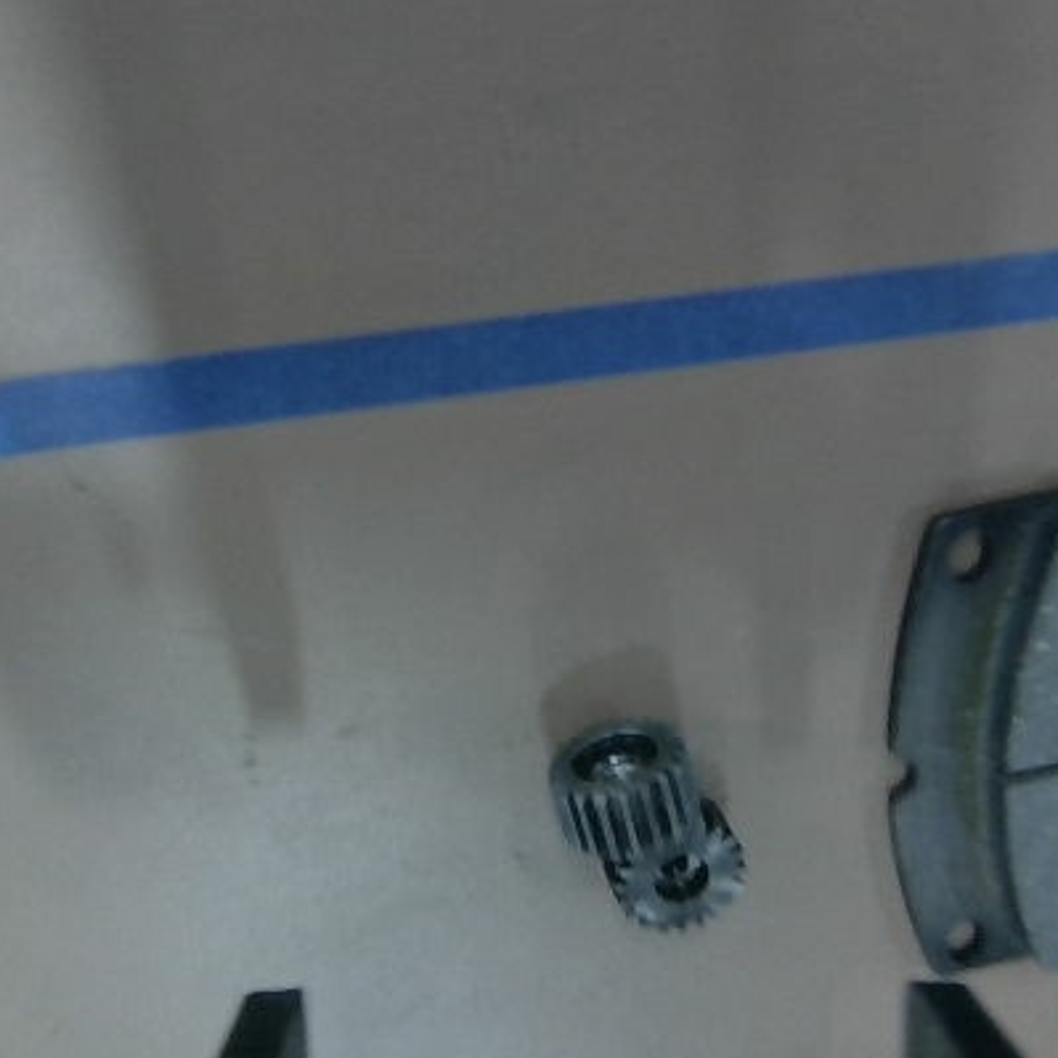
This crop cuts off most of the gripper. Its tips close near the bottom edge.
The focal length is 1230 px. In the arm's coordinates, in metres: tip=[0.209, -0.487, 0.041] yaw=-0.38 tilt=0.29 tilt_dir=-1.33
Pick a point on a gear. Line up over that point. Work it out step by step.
Gear: pixel (677, 886)
Spot straight below the gripper: (539, 861)
Error right in the picture ≈ 0.022 m
Error up in the picture ≈ -0.003 m
Picture right, in the arm's axes = (cos(yaw), sin(yaw)) = (cos(-0.38), sin(-0.38)) = (0.929, -0.371)
Picture up, in the arm's axes = (-sin(yaw), cos(yaw)) = (0.371, 0.929)
Move = error right × picture right + error up × picture up = 0.022 × (0.929, -0.371) + (-0.003) × (0.371, 0.929) = (0.019, -0.011) m
New position = tip + move = (0.209, -0.487) + (0.019, -0.011) = (0.228, -0.498) m
Distance to move = √(0.019² + (-0.011)²) = 0.022 m
Lined up before moving (within 0.02 m)? 0.022 ≥ 0.02, so no
